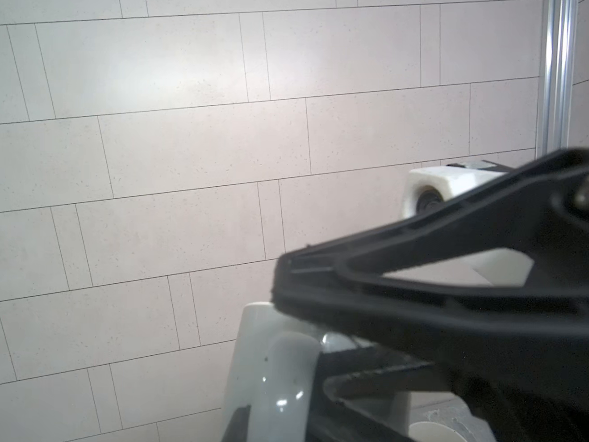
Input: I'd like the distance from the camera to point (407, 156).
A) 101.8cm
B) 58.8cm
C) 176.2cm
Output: B)
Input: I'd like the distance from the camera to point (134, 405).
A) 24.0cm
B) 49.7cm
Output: B)
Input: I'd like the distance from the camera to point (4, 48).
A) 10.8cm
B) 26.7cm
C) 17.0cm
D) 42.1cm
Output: D)
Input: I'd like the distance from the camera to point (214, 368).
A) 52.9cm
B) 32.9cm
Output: A)
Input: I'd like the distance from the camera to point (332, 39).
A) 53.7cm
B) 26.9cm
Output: A)
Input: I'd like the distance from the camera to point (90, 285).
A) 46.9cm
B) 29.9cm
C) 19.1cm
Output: A)
